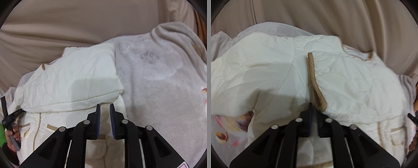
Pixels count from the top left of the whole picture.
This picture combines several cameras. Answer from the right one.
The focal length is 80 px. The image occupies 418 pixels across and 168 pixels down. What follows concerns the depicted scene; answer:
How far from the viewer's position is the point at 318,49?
193 mm

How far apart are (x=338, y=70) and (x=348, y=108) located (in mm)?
83

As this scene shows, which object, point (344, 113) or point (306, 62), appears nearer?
point (344, 113)

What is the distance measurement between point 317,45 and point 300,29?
0.403 feet

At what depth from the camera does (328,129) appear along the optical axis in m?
0.071

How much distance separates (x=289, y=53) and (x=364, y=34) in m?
0.287

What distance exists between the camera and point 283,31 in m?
0.211

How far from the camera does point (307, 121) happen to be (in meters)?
0.077

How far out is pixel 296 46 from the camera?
0.180 metres

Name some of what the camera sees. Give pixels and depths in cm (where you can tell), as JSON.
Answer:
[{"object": "beige curtain", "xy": [327, 19], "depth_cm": 20.5}, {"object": "cream quilted jacket", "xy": [269, 72]}]

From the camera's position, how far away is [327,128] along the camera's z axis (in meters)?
0.072

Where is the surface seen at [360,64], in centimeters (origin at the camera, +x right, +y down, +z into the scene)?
(12.9, -5.5, 19.2)

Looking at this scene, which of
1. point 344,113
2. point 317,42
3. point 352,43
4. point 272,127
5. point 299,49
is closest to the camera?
point 272,127

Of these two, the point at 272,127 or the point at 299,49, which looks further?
the point at 299,49

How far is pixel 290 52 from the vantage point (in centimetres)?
16.2

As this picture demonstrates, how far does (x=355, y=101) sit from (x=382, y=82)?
0.442 ft

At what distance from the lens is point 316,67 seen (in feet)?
0.513

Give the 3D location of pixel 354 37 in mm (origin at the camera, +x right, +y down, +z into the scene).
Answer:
(158, -186, 247)
